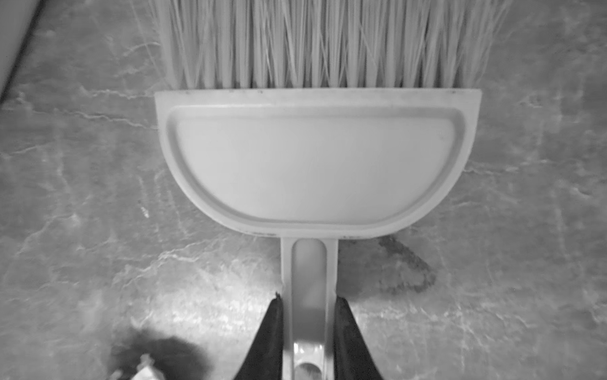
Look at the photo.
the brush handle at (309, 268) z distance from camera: 4 inches
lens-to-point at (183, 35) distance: 3 inches
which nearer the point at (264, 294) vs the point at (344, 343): the point at (344, 343)
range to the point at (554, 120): 4 inches
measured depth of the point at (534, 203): 4 inches
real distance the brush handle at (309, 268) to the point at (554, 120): 5 inches
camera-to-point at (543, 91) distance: 3 inches
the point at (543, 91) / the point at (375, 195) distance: 3 inches
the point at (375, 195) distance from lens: 3 inches
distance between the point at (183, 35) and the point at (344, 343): 5 inches
